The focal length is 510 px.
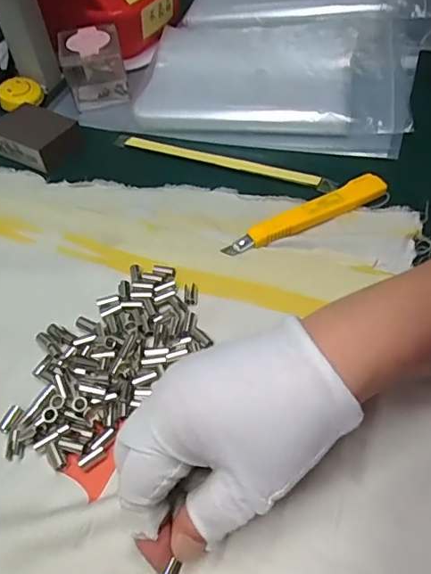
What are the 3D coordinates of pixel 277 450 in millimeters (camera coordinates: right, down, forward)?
(25, 66, 206)

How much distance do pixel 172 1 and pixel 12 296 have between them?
42.1cm

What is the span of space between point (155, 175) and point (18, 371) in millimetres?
197

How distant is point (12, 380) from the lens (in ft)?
1.010

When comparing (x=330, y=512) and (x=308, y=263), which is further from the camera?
(x=308, y=263)

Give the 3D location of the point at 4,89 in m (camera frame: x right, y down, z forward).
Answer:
(-0.207, -0.194, 0.512)

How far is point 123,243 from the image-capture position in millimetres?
378

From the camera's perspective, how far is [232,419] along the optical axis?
0.680ft

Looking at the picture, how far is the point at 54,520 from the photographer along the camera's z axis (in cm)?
25.0

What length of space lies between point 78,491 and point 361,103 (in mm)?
360

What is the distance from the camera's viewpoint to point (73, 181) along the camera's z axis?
43.3 cm

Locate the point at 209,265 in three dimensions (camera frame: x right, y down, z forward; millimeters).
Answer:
(-4, -15, 356)

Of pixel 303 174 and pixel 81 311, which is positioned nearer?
pixel 81 311

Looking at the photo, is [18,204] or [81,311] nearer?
[81,311]

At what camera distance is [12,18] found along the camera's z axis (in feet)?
1.609

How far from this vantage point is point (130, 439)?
22.1 centimetres

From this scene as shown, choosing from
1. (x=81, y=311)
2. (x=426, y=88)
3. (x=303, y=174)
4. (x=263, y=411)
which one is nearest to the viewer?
(x=263, y=411)

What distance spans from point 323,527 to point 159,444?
9.0cm

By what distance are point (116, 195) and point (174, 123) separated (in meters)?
0.097

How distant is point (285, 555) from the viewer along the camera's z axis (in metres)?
0.229

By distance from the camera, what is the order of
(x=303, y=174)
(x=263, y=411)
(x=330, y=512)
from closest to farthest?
(x=263, y=411) → (x=330, y=512) → (x=303, y=174)

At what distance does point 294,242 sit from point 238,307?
66mm

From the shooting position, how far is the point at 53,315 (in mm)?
335
